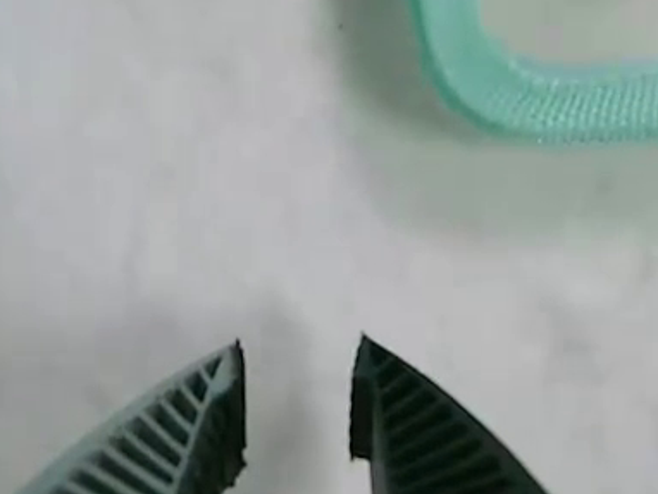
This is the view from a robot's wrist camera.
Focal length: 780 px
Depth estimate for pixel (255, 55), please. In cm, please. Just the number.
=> 18.5
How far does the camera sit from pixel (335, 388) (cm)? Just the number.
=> 17.9
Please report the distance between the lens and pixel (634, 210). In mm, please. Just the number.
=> 179
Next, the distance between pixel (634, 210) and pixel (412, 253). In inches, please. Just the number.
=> 2.0
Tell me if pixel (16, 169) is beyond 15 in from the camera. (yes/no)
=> no
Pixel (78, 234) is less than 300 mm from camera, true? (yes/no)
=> yes
